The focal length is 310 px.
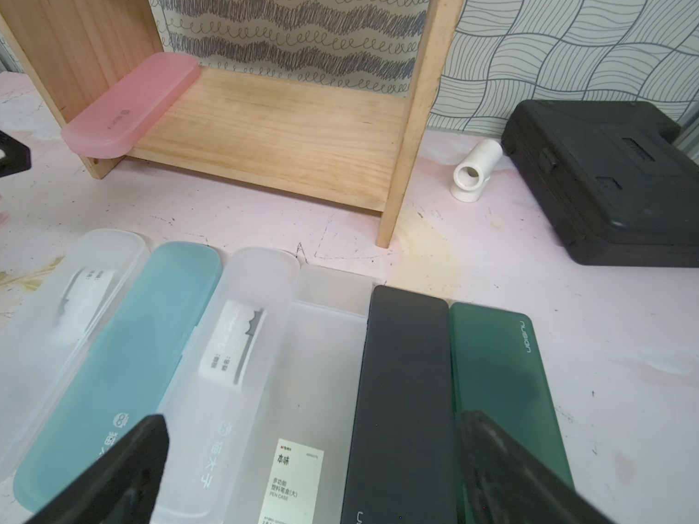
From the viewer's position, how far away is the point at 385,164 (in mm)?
342

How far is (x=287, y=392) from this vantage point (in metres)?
0.240

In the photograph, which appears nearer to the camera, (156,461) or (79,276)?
(156,461)

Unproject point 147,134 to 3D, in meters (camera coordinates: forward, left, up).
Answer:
(0.330, 0.237, 0.139)

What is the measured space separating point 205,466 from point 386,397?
0.136m

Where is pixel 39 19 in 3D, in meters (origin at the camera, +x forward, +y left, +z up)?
(0.262, 0.307, 0.225)

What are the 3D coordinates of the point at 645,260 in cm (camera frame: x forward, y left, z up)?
(36.8, -30.4, 0.2)

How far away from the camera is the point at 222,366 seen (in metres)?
0.244

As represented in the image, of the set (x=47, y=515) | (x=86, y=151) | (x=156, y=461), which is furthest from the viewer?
(x=86, y=151)

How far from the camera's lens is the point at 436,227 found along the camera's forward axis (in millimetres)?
389

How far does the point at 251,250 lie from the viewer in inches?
12.56

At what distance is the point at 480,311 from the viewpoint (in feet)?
0.974

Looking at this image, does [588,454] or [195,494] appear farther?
[588,454]

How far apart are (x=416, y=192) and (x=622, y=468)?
0.301 m

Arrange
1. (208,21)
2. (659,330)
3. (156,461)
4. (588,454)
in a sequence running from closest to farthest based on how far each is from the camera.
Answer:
(156,461) < (588,454) < (659,330) < (208,21)

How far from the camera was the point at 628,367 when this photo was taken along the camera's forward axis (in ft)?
1.029

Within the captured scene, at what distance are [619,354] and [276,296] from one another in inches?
12.50

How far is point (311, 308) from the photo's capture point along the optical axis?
0.941 ft

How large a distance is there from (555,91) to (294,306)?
1.632 ft

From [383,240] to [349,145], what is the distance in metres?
0.108

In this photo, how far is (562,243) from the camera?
396mm

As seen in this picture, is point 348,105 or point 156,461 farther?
point 348,105

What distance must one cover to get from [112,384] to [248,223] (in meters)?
0.200
